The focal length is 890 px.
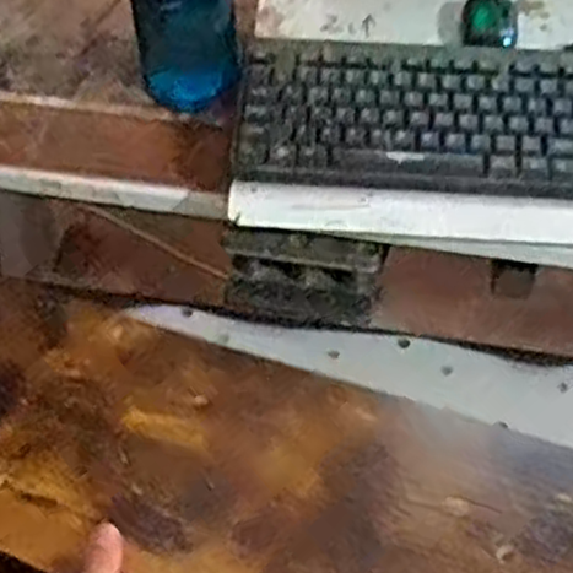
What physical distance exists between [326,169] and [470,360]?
218mm

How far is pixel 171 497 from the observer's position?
57.6cm

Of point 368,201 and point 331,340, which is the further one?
point 331,340

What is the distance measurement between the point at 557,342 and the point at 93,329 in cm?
147.2

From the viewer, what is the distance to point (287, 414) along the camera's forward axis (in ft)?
2.015

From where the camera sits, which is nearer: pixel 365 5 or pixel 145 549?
pixel 145 549

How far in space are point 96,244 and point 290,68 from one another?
3.428 feet

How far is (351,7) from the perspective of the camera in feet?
2.617

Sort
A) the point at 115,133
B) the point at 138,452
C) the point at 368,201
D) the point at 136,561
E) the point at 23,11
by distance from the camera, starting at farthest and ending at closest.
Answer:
1. the point at 23,11
2. the point at 115,133
3. the point at 368,201
4. the point at 138,452
5. the point at 136,561

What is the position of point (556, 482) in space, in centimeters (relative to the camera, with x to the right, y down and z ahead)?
(16.9, 12.3, 55.4)

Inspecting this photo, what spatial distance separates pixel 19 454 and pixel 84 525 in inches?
3.35

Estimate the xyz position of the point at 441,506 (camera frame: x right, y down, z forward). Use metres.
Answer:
(0.097, 0.138, 0.552)

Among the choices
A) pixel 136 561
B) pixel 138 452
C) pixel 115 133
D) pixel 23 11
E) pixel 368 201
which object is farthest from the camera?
pixel 23 11

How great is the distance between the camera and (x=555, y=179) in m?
0.686

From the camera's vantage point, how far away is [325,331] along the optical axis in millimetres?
801

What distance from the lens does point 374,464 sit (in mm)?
580

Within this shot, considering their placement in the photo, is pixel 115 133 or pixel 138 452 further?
pixel 115 133

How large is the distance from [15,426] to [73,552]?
12.4 centimetres

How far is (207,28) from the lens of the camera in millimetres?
767

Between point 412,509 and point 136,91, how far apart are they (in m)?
0.465

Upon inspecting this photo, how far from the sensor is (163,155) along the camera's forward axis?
0.783 m

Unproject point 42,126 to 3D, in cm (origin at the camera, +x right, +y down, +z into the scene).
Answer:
(-21.5, -13.8, 80.2)

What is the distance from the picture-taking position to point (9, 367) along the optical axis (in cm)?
68.2
